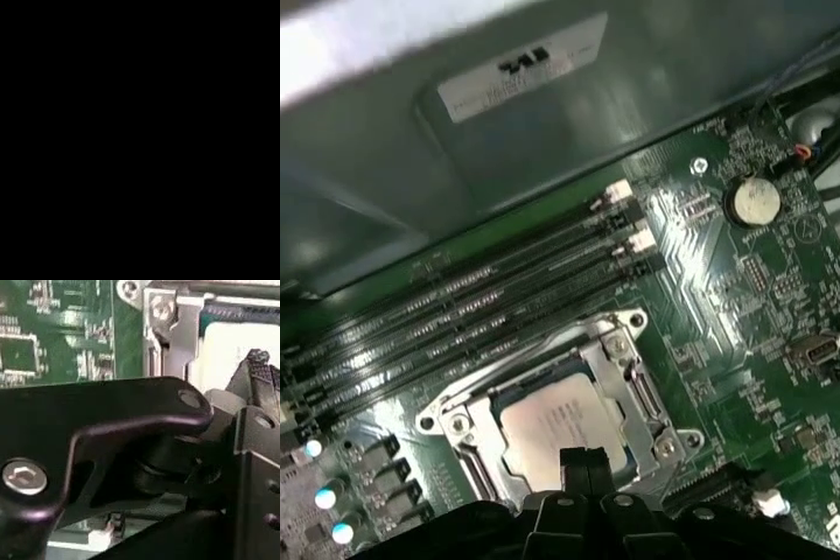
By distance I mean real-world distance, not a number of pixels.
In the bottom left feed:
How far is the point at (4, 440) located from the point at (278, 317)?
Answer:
My estimate is 115 mm.
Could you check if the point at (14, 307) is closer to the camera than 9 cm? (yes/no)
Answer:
no
